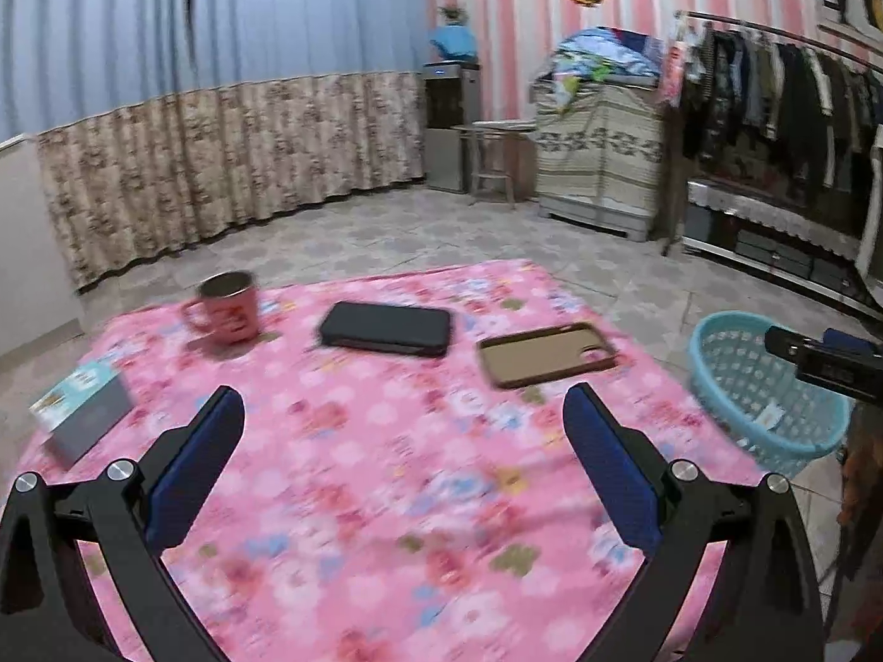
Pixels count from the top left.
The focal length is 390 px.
Query: Which is nearest the camera out of the small box at 83,406 and the black case at 386,328?
Result: the small box
Query: How much does the black case at 386,328 measure along its longest side?
Result: ~157 mm
Query: distance camera the pink floral tablecloth at 402,510
Result: ~244 mm
Query: Looking at this photo, what's the depth of the brown phone case at 547,355?
Result: ~398 mm
Query: The red mug at 228,308 from the brown phone case at 547,355, distance?
Result: ~362 mm
Query: Tell me the distance between the camera and the red mug at 228,308.
Result: ~420 mm
